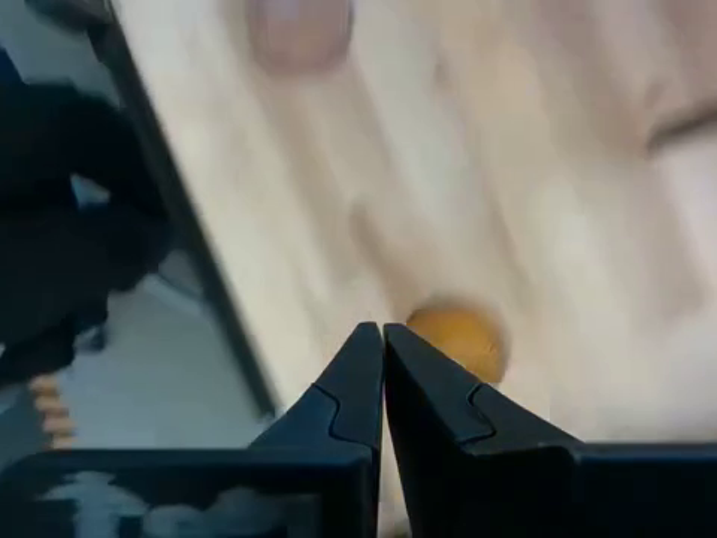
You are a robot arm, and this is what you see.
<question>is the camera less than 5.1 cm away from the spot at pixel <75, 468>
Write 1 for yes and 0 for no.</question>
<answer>1</answer>
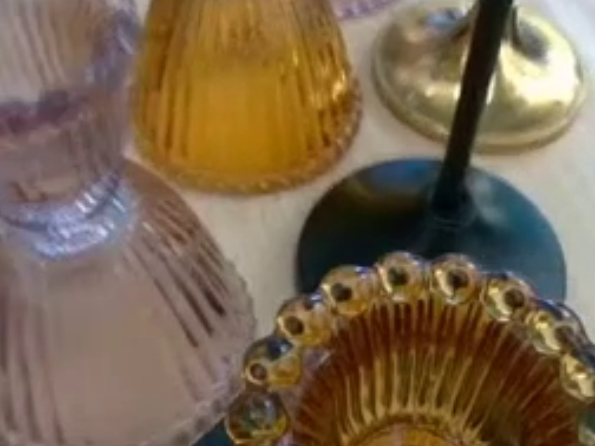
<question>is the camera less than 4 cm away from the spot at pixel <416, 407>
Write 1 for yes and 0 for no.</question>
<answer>0</answer>
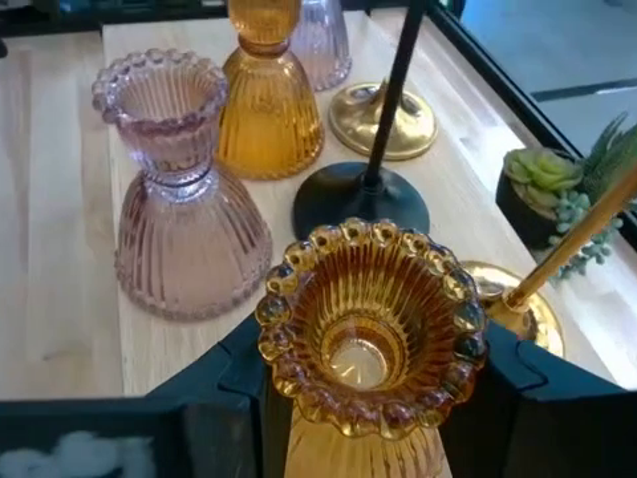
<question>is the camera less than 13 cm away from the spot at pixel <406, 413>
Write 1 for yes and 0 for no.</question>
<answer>1</answer>
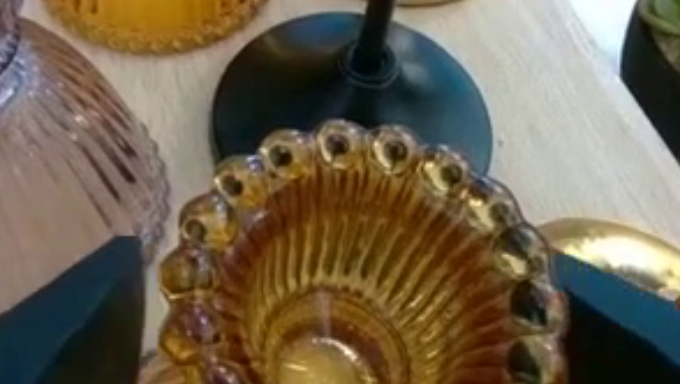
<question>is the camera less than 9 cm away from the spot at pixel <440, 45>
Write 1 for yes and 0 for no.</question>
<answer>0</answer>
